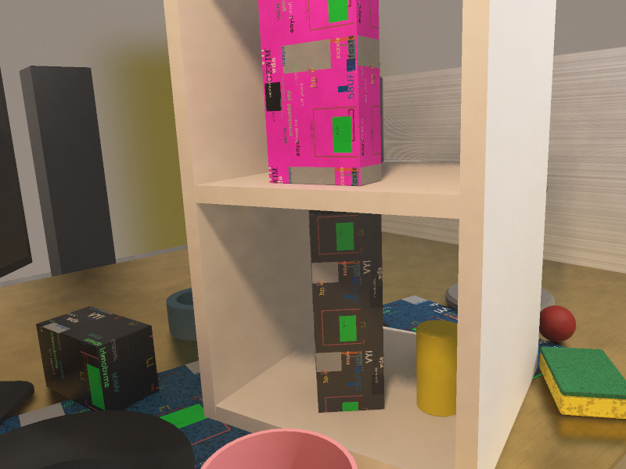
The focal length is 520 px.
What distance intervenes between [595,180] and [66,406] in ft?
3.09

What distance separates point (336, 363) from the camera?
50.4cm

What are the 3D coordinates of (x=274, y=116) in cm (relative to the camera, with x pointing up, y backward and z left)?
(10.5, -45.9, 3.4)

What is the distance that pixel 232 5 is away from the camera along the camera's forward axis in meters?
0.51

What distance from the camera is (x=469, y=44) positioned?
333 mm

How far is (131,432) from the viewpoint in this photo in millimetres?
498

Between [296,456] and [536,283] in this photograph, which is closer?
[296,456]

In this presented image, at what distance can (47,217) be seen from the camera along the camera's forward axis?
2486 millimetres

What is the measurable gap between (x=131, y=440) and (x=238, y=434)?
0.10 m

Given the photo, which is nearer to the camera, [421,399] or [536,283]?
[421,399]

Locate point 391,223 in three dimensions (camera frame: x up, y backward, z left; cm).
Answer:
(2.8, -137.8, -20.9)

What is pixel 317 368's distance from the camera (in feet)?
1.65

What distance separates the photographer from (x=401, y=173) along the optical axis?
505 millimetres

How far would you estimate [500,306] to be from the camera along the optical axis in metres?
0.42

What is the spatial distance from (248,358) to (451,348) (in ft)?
0.74

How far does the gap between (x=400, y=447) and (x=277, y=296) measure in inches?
9.04

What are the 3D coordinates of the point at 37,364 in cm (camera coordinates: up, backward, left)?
(-17.3, -69.1, 36.7)

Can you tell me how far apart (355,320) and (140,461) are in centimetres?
23.2

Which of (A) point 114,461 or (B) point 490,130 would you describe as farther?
(A) point 114,461

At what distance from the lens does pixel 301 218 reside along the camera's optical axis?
64.8cm

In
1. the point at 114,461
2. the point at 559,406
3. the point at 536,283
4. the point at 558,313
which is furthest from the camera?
the point at 558,313

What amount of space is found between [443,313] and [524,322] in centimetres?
28.7

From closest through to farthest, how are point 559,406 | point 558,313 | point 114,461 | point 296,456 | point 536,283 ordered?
point 296,456, point 114,461, point 559,406, point 536,283, point 558,313
